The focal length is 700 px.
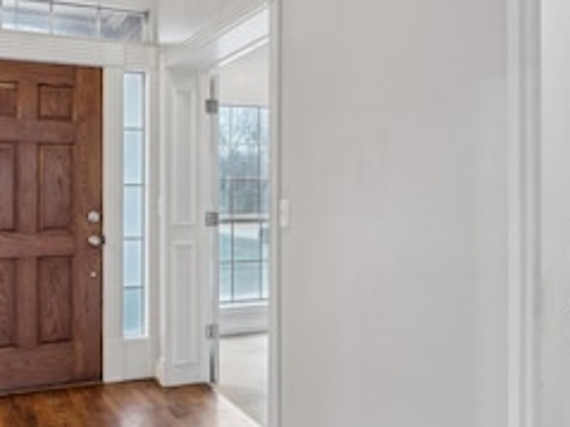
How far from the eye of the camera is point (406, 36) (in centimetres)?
209

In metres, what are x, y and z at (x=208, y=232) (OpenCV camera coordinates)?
(-0.49, 0.12, 4.48)

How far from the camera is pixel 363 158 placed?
7.63 feet

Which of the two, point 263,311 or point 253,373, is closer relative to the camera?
point 253,373

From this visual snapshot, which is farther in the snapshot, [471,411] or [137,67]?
[137,67]

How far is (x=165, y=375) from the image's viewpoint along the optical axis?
174 inches

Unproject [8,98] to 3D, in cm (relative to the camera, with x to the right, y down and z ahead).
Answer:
(-167, -69, 419)

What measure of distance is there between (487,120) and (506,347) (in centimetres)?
56

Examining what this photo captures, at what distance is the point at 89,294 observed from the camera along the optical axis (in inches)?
175

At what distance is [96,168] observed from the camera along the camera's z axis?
4425mm

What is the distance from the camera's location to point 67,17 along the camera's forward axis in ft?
14.5

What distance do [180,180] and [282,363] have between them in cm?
186

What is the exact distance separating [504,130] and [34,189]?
3.30 metres

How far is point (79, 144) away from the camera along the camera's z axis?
14.4 feet

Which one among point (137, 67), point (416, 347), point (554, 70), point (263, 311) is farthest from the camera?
point (263, 311)

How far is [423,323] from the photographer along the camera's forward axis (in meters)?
2.04

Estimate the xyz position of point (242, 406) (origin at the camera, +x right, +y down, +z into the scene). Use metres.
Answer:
(-0.25, 1.10, 4.04)

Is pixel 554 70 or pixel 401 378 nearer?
pixel 554 70

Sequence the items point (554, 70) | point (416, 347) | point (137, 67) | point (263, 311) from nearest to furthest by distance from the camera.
point (554, 70) < point (416, 347) < point (137, 67) < point (263, 311)

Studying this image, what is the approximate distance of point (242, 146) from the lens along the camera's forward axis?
6.30 metres

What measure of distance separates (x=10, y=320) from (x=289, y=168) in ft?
7.64

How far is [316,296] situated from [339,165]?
521mm

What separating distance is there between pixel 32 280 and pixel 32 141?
0.85m
